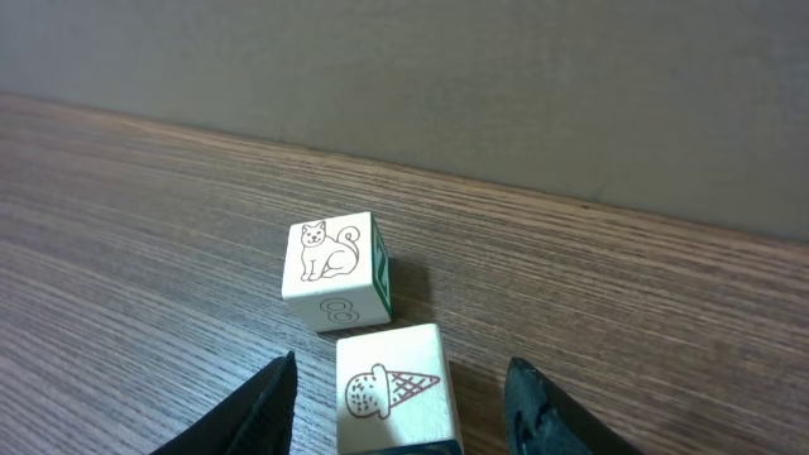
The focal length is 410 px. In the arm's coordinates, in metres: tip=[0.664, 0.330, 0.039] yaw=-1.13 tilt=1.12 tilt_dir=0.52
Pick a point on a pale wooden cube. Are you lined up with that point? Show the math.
Pale wooden cube: pixel (397, 412)
Where the gripper would land if lowered straight down: (407, 393)
Error right in the image ≈ -0.002 m
Error up in the image ≈ -0.005 m
Image right, in the arm's axes = (cos(yaw), sin(yaw)) = (cos(-1.13), sin(-1.13)) = (0.427, -0.904)
Image up, in the arm's axes = (-sin(yaw), cos(yaw)) = (0.904, 0.427)
Move = error right × image right + error up × image up = -0.002 × (0.427, -0.904) + (-0.005) × (0.904, 0.427) = (-0.005, 0.000) m
New position = tip + move = (0.664, 0.330) + (-0.005, 0.000) = (0.659, 0.330) m
Length of the move = √((-0.005)² + 0.000²) = 0.005 m
Lined up (within 0.02 m)? 0.005 < 0.02, so yes
